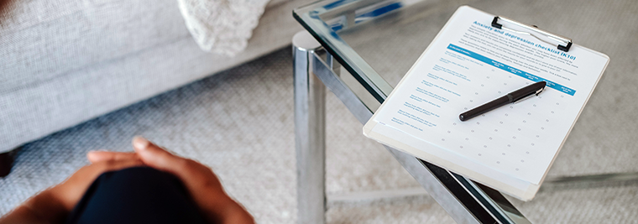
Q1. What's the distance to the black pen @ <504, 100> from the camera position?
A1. 789 mm

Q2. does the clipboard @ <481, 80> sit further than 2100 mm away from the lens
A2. No

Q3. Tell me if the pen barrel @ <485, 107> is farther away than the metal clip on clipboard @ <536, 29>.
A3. No

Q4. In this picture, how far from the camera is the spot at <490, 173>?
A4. 723 mm

